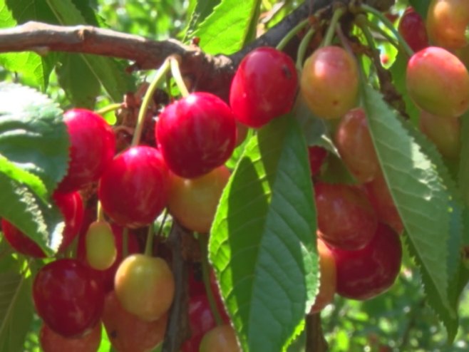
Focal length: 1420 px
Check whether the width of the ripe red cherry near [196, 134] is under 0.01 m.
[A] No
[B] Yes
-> A
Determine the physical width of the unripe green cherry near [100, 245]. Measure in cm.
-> 0.8 cm
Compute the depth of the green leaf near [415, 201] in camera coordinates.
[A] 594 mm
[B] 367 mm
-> B
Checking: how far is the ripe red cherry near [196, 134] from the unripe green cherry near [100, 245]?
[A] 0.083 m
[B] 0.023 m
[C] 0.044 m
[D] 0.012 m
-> C
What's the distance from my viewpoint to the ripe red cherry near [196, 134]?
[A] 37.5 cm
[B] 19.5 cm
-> A
